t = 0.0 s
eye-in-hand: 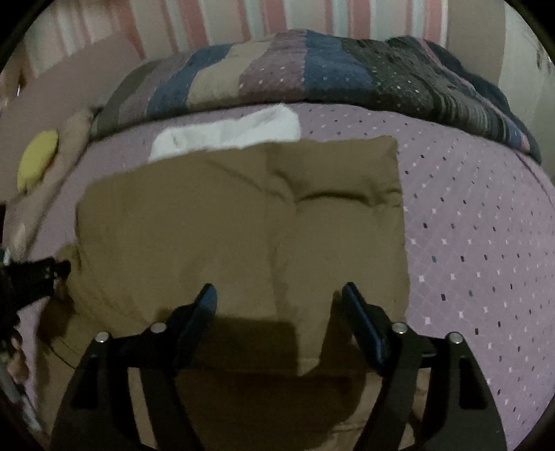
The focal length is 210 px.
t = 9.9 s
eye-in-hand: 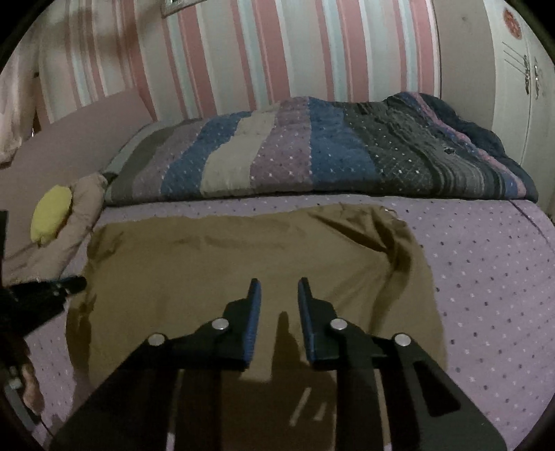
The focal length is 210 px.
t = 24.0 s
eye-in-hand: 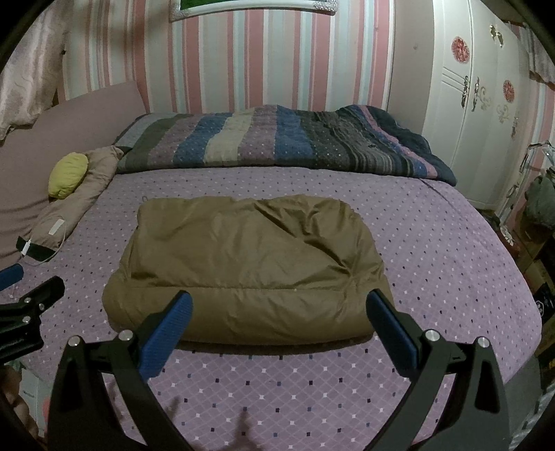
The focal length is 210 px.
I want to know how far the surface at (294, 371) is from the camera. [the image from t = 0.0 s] Approx. 4.7 in
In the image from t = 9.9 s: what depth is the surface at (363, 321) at Approx. 6.4 in
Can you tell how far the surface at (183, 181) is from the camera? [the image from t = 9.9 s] Approx. 23.8 in
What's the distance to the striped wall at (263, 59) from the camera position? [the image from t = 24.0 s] Approx. 52.3 in
